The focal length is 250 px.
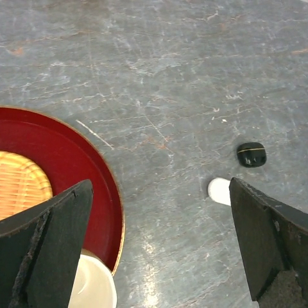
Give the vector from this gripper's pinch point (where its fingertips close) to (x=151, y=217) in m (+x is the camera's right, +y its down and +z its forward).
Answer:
(-0.008, 0.074, 0.224)

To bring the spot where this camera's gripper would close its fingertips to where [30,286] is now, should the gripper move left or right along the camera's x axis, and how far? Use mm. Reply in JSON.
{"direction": "left", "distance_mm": 45}

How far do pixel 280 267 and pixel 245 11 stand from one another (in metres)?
0.607

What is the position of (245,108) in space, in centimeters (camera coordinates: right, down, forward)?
(17.8, -8.9, 47.9)

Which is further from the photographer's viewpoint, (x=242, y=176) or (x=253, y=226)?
(x=242, y=176)

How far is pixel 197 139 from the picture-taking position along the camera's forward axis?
16.90 inches

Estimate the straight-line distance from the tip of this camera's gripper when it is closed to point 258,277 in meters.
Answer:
0.069

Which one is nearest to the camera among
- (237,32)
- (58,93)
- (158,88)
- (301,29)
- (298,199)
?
(58,93)

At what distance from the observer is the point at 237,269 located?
0.392 m

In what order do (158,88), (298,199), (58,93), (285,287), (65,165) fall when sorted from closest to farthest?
(285,287), (65,165), (58,93), (158,88), (298,199)

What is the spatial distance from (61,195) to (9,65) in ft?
1.091

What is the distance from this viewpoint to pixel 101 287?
0.770 ft

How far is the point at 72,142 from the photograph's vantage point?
0.361m

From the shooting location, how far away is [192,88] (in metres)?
0.453

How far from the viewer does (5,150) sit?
1.108 ft

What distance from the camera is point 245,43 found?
524 millimetres

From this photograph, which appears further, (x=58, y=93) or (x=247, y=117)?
(x=247, y=117)

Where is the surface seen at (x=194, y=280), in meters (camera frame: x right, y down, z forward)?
(0.060, 0.187, 0.368)

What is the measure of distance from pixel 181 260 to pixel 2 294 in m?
0.333

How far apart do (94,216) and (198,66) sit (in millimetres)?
323

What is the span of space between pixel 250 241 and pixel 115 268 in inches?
9.69

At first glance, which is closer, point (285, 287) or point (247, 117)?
point (285, 287)

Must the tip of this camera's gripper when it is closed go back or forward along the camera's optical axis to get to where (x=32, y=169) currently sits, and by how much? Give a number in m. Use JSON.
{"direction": "forward", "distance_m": 0.168}

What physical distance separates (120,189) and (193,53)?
11.49 inches

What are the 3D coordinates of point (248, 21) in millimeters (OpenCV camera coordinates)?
(209, -293, 544)

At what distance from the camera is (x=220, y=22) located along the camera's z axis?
20.36 inches

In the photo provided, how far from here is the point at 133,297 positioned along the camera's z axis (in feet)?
1.111
